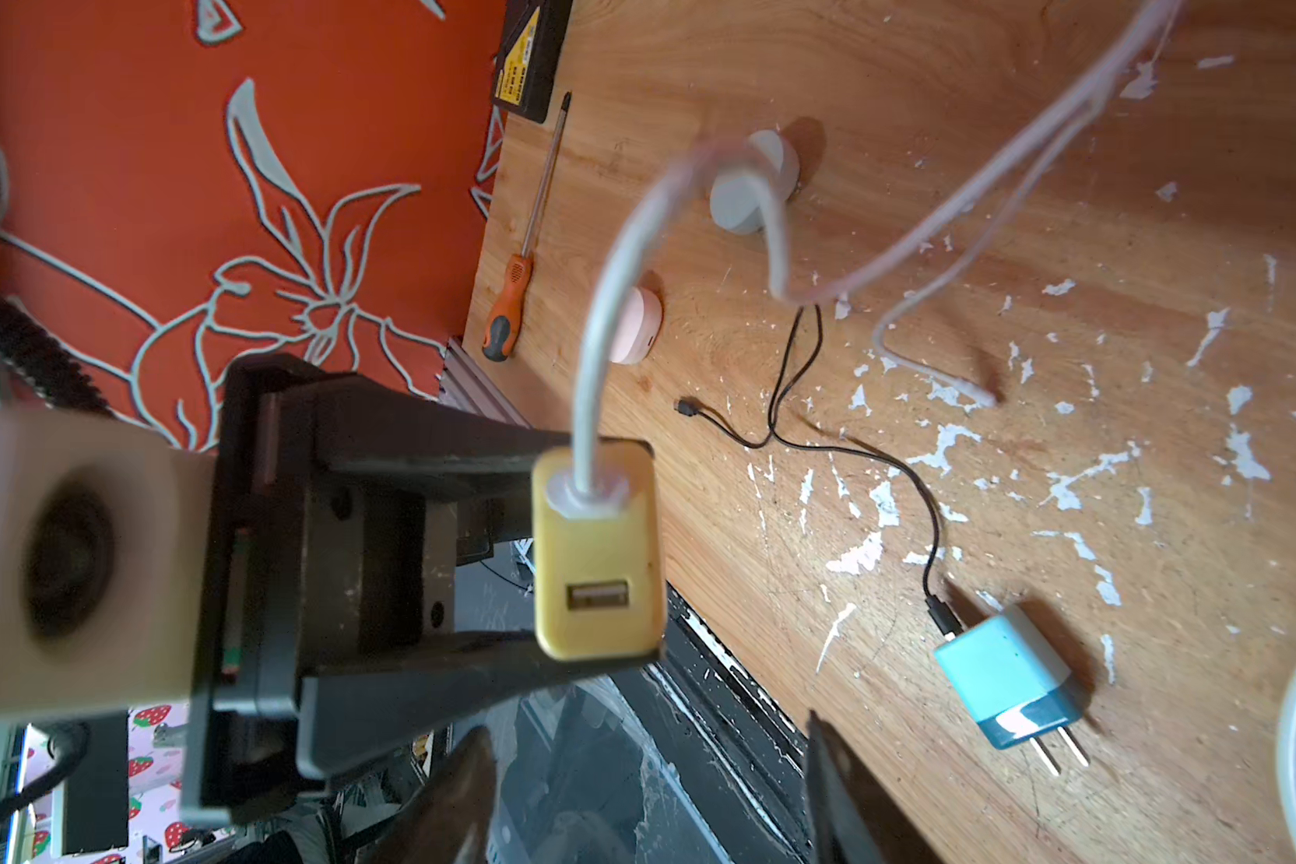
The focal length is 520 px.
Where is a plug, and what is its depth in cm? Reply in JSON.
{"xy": [1023, 695], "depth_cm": 22.3}
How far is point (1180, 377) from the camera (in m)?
0.21
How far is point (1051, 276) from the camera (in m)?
0.24
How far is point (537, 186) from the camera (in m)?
0.55
